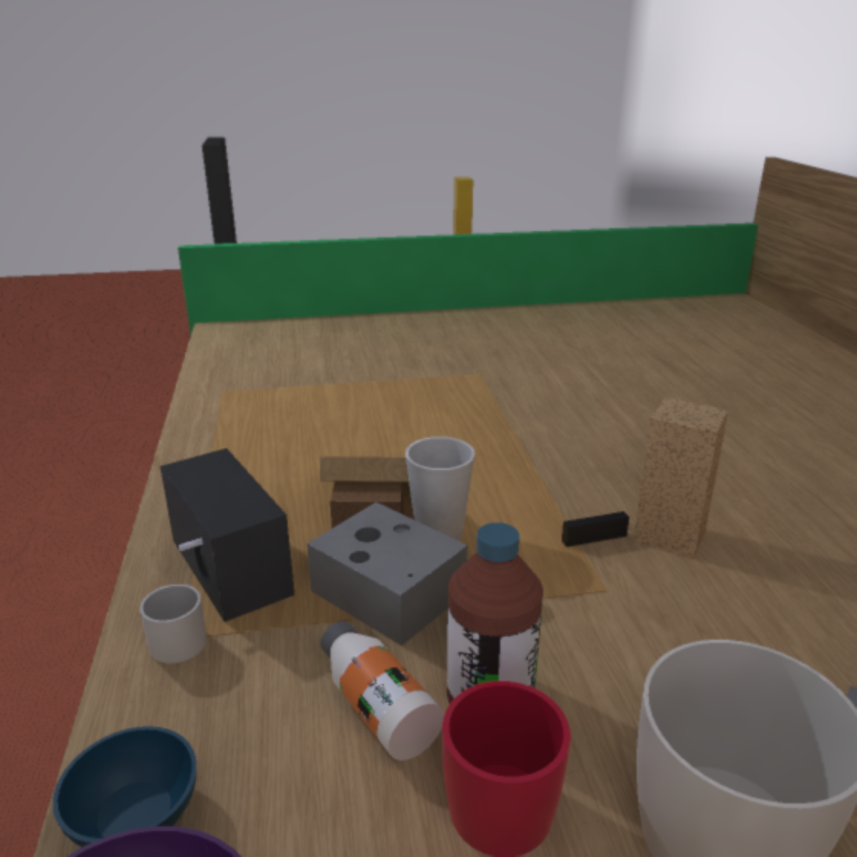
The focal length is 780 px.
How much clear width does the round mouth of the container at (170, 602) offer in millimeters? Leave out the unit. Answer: 44
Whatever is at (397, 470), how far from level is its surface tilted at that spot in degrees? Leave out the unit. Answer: 61
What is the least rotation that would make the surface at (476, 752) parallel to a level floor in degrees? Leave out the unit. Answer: 84
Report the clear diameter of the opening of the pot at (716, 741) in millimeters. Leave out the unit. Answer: 120
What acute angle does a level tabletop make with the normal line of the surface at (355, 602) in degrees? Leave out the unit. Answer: 0
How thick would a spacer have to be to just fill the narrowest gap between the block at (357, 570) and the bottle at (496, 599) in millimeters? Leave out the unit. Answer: 56
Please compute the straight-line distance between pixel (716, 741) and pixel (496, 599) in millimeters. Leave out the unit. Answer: 184
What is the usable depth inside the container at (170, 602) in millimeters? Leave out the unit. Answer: 41
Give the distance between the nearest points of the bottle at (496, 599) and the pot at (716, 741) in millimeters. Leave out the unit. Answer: 91
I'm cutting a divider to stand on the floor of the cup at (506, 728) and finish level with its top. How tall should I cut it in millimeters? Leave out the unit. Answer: 71
